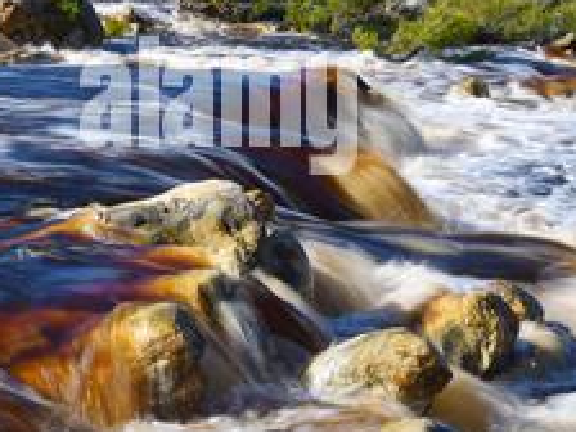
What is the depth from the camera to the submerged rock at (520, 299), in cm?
614.1
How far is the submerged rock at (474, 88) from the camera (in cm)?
1276.6
